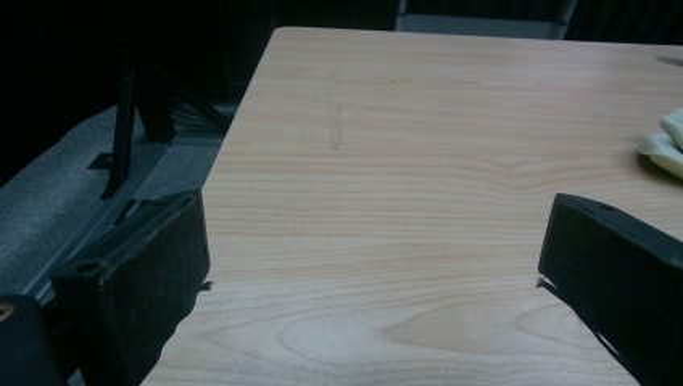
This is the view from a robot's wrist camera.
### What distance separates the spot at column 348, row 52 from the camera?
444 mm

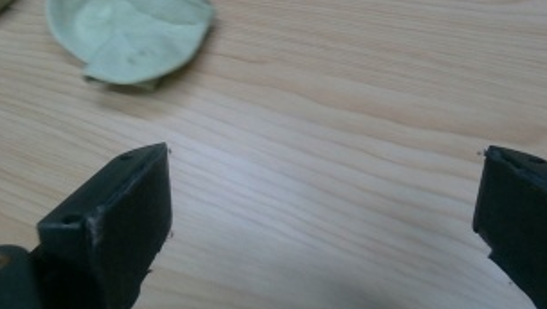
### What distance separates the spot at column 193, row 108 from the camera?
191 mm

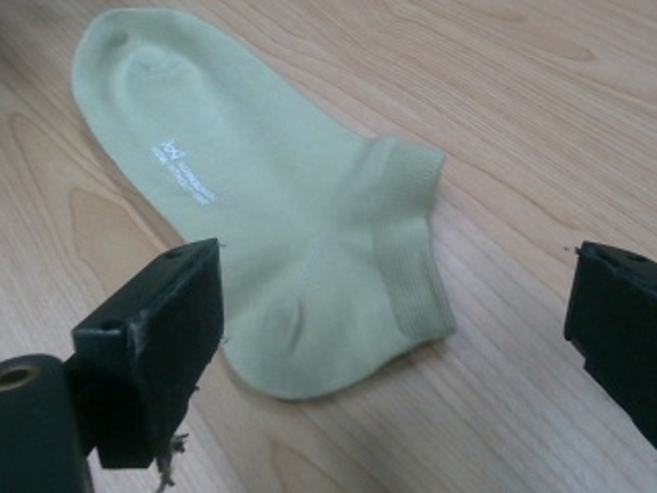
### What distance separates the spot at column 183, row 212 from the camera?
163 mm

